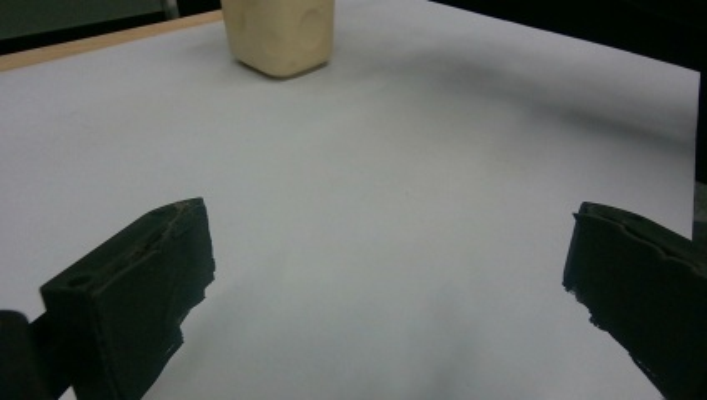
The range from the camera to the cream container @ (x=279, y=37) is 0.306 m.
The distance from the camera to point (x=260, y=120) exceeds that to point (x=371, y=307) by 0.113 m.
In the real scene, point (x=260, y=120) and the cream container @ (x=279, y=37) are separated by 0.081 m, point to point.
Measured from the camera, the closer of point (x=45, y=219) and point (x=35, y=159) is point (x=45, y=219).
